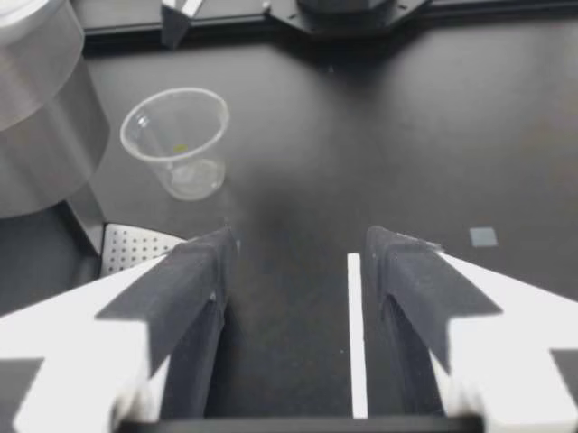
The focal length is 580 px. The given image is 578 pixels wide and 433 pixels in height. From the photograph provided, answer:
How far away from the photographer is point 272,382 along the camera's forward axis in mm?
408

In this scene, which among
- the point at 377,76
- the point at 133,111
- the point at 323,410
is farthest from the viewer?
the point at 377,76

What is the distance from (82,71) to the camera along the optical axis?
0.860ft

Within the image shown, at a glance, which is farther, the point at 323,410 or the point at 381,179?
the point at 381,179

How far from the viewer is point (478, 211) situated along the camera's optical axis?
0.482 meters

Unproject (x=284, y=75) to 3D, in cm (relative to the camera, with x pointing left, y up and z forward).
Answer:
(2.4, 15.0, 62.2)

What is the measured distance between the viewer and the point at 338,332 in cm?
42.6

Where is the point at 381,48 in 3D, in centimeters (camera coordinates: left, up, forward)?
(-8.2, 18.3, 63.4)

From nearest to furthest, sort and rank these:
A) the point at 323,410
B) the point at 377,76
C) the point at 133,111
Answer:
the point at 323,410 < the point at 133,111 < the point at 377,76

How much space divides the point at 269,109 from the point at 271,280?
205mm

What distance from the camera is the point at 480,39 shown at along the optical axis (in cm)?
62.8

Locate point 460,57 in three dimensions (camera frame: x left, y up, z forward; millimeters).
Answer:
(-162, 167, 611)

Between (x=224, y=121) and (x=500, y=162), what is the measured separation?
0.246 meters

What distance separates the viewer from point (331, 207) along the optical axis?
501mm

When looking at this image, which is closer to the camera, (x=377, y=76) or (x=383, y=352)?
(x=383, y=352)

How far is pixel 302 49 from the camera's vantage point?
0.648 m

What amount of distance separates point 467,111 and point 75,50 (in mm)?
400

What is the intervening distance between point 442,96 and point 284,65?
0.176 metres

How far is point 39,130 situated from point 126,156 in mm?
330

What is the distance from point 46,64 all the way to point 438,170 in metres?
0.359

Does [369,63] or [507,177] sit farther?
[369,63]

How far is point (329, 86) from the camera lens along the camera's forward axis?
1.977ft

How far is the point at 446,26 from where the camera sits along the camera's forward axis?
648mm
